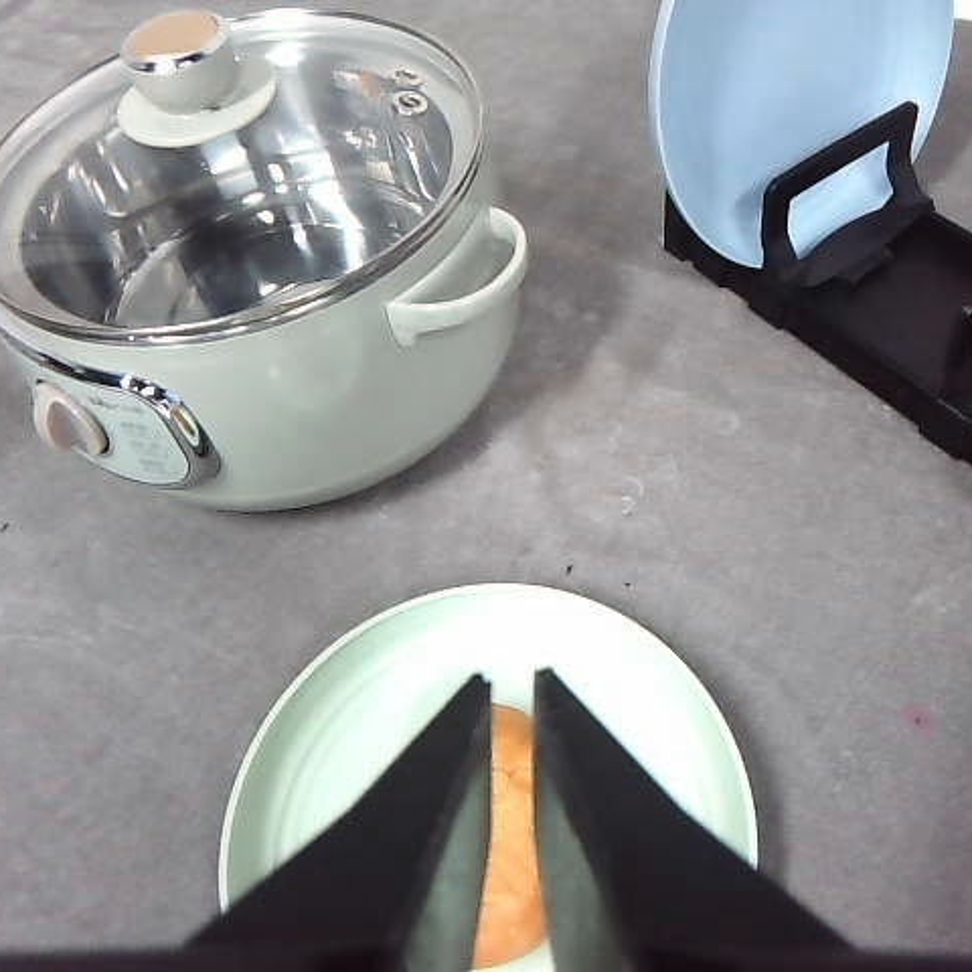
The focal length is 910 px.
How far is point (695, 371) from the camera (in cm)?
49.5
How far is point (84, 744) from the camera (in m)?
0.41
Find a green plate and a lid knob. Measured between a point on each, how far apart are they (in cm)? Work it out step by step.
Green plate: at (359, 703), depth ≈ 38.9 cm
Lid knob: at (179, 59), depth ≈ 37.6 cm
Difference in the image plane ≈ 27.6 cm
Depth difference = 38.9 − 37.6 = 1.3 cm
Distance = √(difference in the image plane² + depth difference²) = √(27.6² + 1.3²) = 27.6 cm
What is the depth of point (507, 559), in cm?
43.8
